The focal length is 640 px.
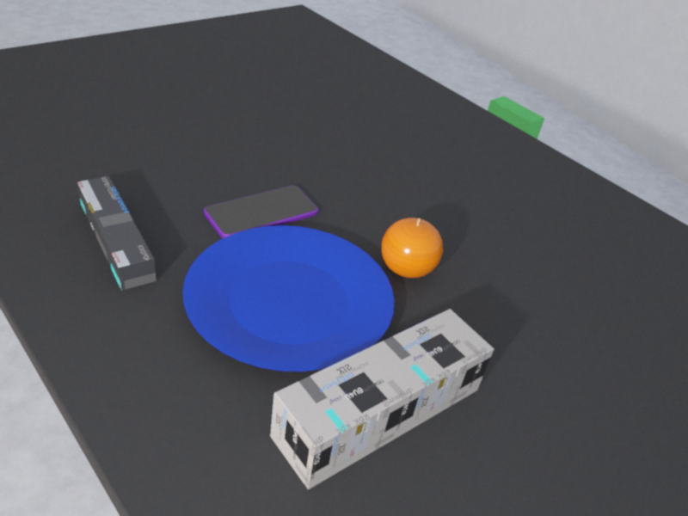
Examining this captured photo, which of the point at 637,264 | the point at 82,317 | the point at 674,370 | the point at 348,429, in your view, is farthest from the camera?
the point at 637,264

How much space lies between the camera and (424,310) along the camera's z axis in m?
0.777

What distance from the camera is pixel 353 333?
71.8cm

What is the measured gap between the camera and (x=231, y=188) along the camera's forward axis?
0.920 metres

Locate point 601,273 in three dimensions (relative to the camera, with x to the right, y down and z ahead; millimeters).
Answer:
(351, 21, 877)

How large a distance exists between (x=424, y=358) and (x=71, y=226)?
48.2cm

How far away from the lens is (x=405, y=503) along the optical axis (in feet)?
1.901

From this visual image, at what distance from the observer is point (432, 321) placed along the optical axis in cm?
66.6

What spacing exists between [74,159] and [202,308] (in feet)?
1.223

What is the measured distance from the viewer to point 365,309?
75.0cm

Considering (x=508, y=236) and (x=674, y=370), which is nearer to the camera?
(x=674, y=370)

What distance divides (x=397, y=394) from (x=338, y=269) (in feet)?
0.812

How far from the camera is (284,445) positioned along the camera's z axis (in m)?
0.592

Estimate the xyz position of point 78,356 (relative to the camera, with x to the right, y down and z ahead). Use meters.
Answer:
(-0.272, 0.101, 0.659)

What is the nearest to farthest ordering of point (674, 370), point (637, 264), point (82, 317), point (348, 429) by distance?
point (348, 429) < point (82, 317) < point (674, 370) < point (637, 264)

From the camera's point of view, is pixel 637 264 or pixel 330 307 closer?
pixel 330 307

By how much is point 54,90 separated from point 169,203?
37.5cm

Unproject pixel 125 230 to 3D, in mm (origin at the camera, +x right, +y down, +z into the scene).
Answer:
(-259, -32, 764)

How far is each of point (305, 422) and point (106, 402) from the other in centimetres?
20.9

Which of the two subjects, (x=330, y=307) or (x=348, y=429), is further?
(x=330, y=307)

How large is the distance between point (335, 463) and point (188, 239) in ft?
1.224

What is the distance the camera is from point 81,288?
733 millimetres

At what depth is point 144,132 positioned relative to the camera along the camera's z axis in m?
1.006
